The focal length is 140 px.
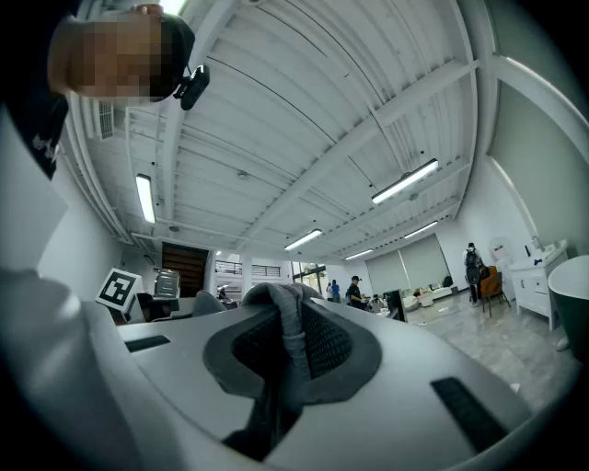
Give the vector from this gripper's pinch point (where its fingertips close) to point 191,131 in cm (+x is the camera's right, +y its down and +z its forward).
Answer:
(-116.5, -118.1, 105.0)

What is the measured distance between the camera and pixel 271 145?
1536mm

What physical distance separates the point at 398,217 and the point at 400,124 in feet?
9.745

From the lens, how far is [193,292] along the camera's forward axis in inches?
152.31

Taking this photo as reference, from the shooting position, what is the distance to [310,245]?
4413 mm

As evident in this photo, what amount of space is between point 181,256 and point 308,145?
454.8cm

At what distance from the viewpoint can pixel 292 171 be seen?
1938mm

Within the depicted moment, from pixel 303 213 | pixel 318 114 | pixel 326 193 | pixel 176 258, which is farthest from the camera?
pixel 176 258

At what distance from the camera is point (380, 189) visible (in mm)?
2396

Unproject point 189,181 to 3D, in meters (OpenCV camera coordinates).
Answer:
(-1.655, -0.762, 1.795)

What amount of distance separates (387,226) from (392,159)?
2825 mm

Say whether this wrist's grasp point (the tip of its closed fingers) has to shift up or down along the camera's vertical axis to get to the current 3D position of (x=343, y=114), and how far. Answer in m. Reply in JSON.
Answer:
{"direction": "up", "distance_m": 1.342}

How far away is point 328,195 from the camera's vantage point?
2.470m

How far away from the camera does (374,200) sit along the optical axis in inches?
82.95

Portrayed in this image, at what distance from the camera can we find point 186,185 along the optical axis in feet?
6.047

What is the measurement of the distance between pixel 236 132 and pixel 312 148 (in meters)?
0.934

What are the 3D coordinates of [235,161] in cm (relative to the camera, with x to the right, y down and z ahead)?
(-80.0, -91.9, 165.5)

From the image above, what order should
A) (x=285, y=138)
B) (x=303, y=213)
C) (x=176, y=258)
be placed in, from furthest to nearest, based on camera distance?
(x=176, y=258) → (x=303, y=213) → (x=285, y=138)

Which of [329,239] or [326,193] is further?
[329,239]

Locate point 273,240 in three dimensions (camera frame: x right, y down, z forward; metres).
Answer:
(-0.634, 0.294, 4.040)

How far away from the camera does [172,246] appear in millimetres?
3257

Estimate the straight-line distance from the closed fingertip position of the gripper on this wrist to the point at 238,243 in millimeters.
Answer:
3906

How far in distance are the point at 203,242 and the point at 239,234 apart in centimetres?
106.0

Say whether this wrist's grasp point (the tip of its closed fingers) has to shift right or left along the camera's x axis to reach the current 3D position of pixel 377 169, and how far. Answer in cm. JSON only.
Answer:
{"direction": "right", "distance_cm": 134.1}

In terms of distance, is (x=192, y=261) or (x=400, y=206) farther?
(x=192, y=261)

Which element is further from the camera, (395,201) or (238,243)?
(238,243)

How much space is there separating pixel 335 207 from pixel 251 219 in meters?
1.816
